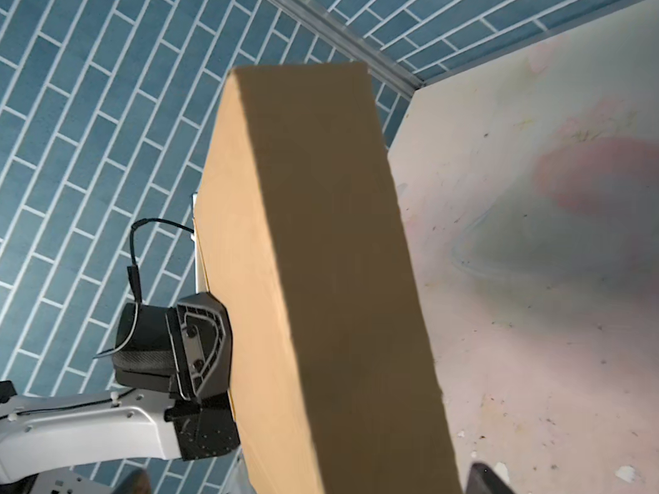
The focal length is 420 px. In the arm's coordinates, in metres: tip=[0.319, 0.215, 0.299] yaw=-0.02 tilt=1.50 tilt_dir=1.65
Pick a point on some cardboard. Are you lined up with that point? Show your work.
Cardboard: at (335, 393)
Spot straight below the gripper: below the image
Offset right in the image ≈ 0.009 m
Offset up in the image ≈ 0.021 m
Image right, in the arm's axes = (cos(yaw), sin(yaw)) = (cos(-0.02), sin(-0.02)) = (1.000, -0.020)
Image up, in the arm's axes = (-sin(yaw), cos(yaw)) = (0.020, 1.000)
Move = offset right × image right + offset up × image up = 0.009 × (1.000, -0.020) + 0.021 × (0.020, 1.000) = (0.009, 0.021) m
Target = tip + move = (0.319, 0.215) + (0.009, 0.021) = (0.328, 0.236) m
Length of the move = √(0.009² + 0.021²) = 0.023 m
Lined up (within 0.02 m)? 0.023 ≥ 0.02, so no
